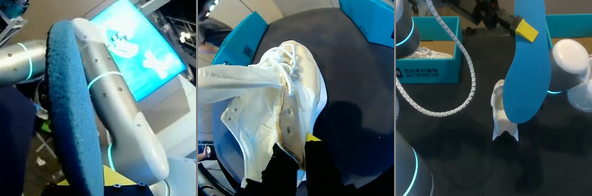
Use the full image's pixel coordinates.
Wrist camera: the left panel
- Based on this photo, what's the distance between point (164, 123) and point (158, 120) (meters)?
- 0.173m.
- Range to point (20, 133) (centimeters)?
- 79.7cm.
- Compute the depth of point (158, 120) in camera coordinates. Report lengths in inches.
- 108.0in.
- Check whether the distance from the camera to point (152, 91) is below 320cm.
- Yep.
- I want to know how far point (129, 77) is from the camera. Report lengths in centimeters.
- 168.6cm.
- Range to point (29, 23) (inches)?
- 78.2in.
